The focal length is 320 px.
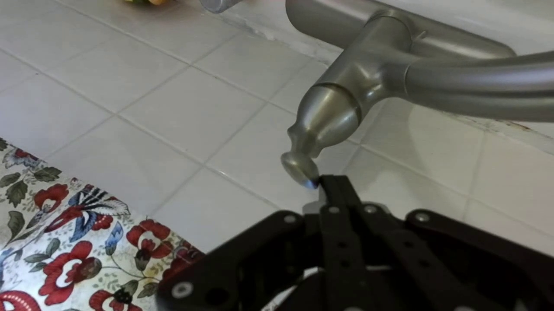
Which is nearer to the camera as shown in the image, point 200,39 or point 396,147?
point 396,147

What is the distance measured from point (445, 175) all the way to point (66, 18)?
49.4 centimetres

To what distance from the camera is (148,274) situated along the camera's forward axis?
0.509 feet

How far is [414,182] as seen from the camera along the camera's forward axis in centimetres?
30.1

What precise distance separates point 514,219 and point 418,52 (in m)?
0.187

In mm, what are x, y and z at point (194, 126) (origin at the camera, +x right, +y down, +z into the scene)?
(-85, -31, 317)

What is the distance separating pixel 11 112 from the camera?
0.304m

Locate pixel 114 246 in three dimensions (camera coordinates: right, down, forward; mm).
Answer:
(-80, 44, 156)

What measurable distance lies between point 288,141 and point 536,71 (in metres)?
0.204

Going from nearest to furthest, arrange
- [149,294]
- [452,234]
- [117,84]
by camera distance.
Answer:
[452,234] < [149,294] < [117,84]

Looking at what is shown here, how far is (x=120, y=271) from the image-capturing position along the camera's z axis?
152 millimetres

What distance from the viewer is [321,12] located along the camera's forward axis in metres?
0.366

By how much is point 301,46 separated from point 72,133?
28.1 centimetres

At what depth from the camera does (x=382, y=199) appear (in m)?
0.284

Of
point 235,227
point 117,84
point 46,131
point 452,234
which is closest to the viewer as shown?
point 452,234

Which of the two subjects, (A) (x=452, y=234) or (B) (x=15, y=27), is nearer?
(A) (x=452, y=234)

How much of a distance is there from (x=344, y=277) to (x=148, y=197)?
220mm

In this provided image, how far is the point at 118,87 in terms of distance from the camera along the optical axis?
1.123 feet

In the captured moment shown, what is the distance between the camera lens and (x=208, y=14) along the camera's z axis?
0.458 meters

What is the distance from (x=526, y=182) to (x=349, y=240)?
0.309m

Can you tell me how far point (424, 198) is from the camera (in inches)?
11.40

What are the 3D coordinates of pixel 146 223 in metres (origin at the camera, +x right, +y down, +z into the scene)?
(-0.069, 0.034, 0.165)

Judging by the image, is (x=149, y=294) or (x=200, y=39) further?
(x=200, y=39)
